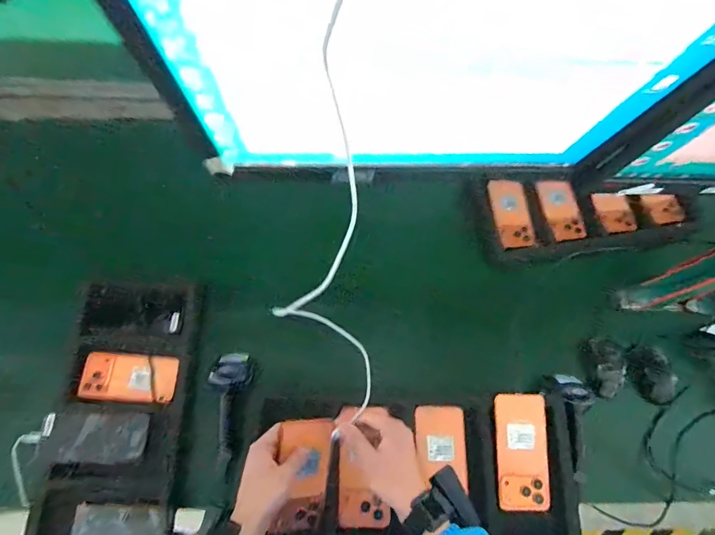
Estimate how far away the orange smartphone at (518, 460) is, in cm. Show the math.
Edges: (518, 393), (524, 511)
True span across the line of sight ~ 18.1 cm
Apparent span = sqrt((524 - 518)**2 + (511 - 393)**2) = 118 px
Focal length ~ 410 px
Distance from the camera = focal length * true span / apparent span = 410 * 18.1 / 118 = 62.9 cm
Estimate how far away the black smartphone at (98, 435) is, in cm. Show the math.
Edges: (46, 441), (146, 441)
True span across the line of sight ~ 17.2 cm
Apparent span = 146 - 46 = 100 px
Distance from the camera = focal length * true span / apparent span = 410 * 17.2 / 100 = 70.5 cm
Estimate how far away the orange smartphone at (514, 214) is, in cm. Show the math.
Edges: (502, 179), (519, 248)
True span across the line of sight ~ 15.5 cm
Apparent span = sqrt((519 - 502)**2 + (248 - 179)**2) = 71 px
Distance from the camera = focal length * true span / apparent span = 410 * 15.5 / 71 = 89.5 cm
